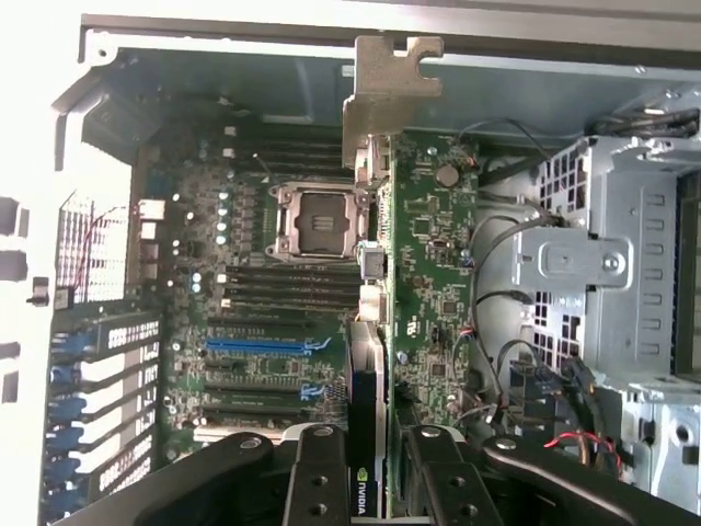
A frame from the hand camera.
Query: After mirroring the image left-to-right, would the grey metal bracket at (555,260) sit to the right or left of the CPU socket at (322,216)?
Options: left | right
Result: left
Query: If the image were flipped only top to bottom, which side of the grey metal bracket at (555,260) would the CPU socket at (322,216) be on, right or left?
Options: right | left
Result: left
